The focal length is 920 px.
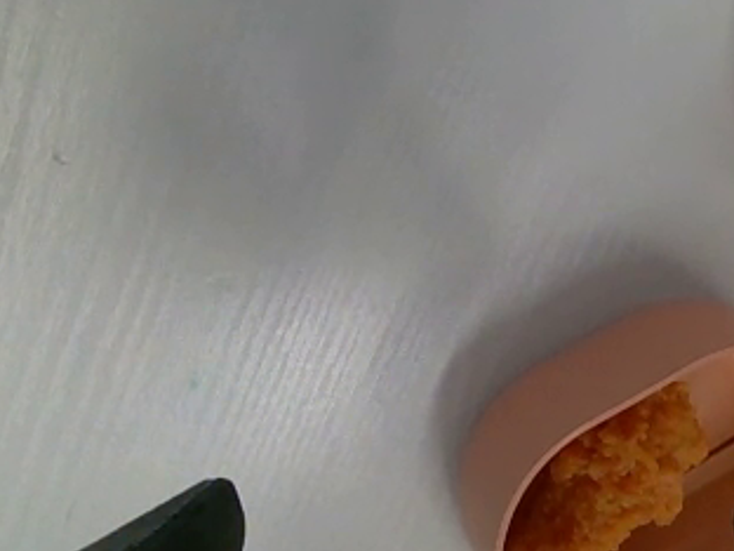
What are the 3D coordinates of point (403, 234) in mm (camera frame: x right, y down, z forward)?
(9, -9, 221)

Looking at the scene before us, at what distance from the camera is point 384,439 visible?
0.235m

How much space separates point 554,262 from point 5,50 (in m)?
0.127

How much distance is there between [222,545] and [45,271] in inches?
3.69

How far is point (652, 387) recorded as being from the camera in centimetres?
19.8

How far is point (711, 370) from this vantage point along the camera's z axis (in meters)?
0.235

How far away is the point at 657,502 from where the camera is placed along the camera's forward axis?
203mm

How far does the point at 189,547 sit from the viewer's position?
4.95 inches

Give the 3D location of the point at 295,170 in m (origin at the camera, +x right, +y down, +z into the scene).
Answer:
(-0.015, -0.023, 0.212)

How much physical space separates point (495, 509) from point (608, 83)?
0.342 feet

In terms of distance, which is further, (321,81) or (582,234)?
(582,234)

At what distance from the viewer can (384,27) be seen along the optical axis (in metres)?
0.206

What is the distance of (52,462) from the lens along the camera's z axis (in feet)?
0.731

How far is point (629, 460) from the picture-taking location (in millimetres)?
203

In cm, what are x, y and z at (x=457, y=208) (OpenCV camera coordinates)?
(2.2, -1.6, 22.1)

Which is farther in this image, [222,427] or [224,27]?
[222,427]

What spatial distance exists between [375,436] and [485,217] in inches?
2.45

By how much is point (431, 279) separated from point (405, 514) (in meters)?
0.066

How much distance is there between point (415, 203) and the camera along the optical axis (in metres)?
0.219

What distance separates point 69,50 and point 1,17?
0.042 feet

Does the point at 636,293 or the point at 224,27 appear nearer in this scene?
the point at 224,27
